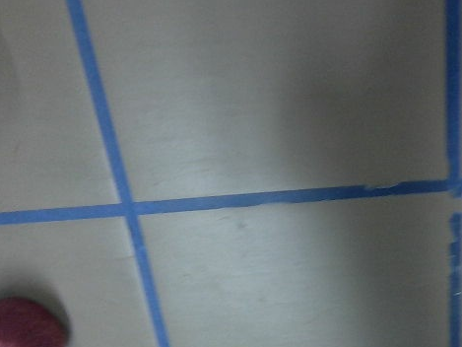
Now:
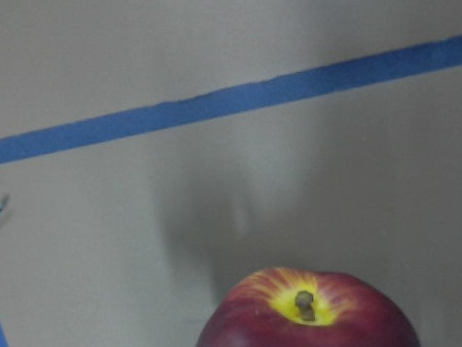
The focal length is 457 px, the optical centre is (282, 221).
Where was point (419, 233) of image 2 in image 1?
out of view
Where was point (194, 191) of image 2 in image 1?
out of view
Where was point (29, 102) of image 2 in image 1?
out of view
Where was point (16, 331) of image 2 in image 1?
out of view
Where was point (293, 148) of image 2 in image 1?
out of view
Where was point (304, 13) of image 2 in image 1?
out of view
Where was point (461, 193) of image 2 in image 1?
out of view
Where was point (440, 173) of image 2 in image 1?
out of view
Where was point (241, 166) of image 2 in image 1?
out of view
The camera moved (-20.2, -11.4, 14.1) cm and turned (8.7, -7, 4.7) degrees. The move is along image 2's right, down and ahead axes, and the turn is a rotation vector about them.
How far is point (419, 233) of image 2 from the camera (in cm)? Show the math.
Same point in image 1: out of view, so can't triangulate
Depth by eye ≈ 17.6 cm
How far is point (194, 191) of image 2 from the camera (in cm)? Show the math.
Same point in image 1: out of view, so can't triangulate
Depth by eye ≈ 18.1 cm
